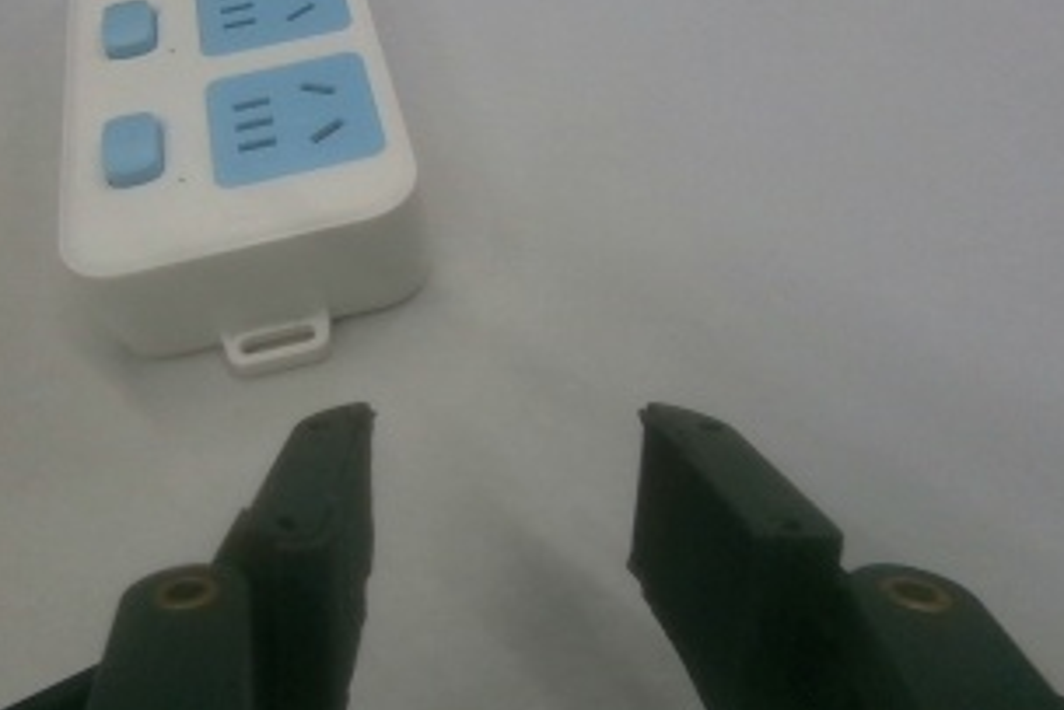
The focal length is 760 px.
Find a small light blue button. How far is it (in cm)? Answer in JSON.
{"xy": [134, 131], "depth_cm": 15.5}
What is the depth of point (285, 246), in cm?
14.2
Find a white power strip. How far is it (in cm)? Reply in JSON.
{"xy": [243, 236], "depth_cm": 14.1}
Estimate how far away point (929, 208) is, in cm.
17.0
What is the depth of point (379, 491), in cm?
14.6
